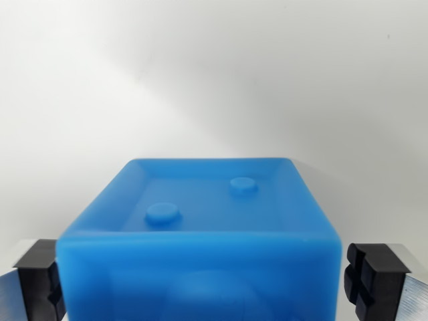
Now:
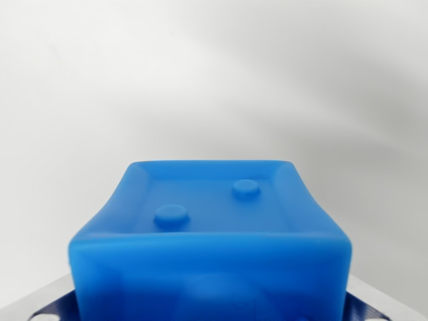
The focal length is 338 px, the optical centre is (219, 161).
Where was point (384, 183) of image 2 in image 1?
out of view
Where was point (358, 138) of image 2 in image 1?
out of view
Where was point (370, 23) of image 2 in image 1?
out of view
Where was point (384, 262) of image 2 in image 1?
out of view
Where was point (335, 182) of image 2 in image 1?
out of view
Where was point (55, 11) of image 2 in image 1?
out of view
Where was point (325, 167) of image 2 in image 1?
out of view
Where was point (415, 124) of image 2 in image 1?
out of view
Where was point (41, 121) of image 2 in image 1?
out of view
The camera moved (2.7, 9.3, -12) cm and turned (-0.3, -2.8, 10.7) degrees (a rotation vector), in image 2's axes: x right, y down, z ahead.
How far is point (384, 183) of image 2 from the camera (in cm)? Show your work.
Same point in image 1: out of view, so can't triangulate
Estimated depth ~ 26.5 cm
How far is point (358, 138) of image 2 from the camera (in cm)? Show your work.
Same point in image 1: out of view, so can't triangulate
Estimated depth ~ 25.5 cm
